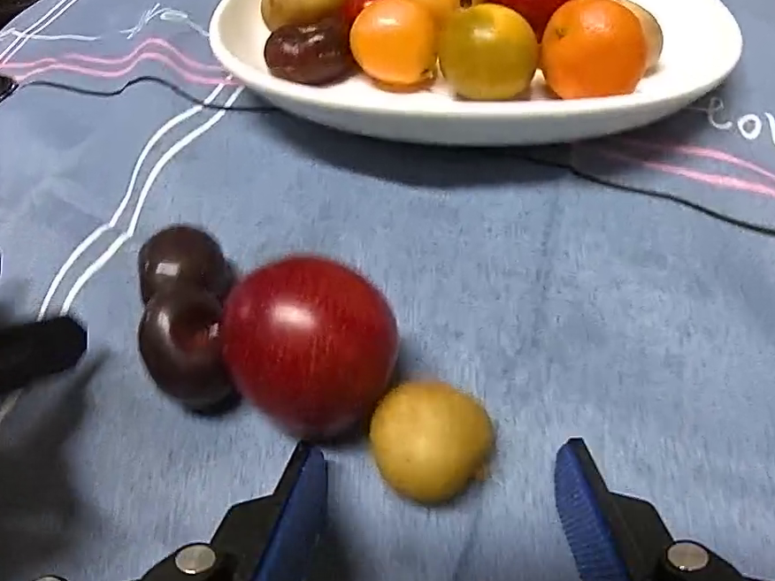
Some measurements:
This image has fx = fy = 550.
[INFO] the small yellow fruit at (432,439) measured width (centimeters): 3
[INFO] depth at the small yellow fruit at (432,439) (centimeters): 11
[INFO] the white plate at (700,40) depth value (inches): 8
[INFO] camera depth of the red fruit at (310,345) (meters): 0.11
